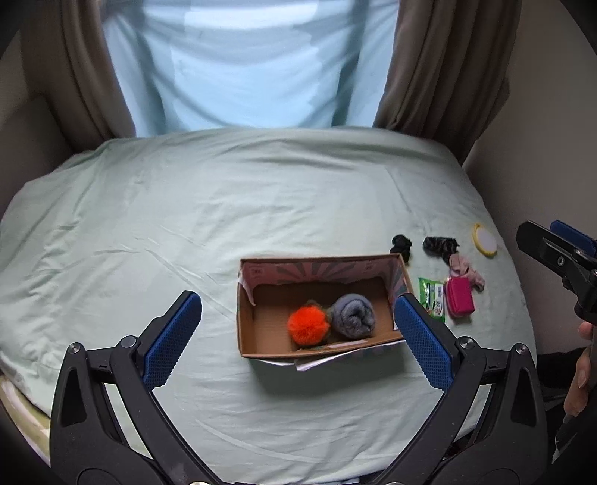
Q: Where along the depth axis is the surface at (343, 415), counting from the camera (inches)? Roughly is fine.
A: From where the picture was taken, the surface at (343, 415) is about 13in away.
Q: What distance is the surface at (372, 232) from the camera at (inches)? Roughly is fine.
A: Relative to the camera, the surface at (372, 232) sits at a depth of 23in.
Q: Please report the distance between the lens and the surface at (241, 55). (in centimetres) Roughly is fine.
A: The surface at (241, 55) sits 71cm from the camera.
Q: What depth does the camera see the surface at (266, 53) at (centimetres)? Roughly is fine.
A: Along the camera's viewing axis, the surface at (266, 53) is 72cm out.
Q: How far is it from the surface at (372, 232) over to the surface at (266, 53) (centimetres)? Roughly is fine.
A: Going straight from the surface at (372, 232) to the surface at (266, 53) covers 80cm.
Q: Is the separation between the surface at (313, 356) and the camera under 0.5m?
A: yes
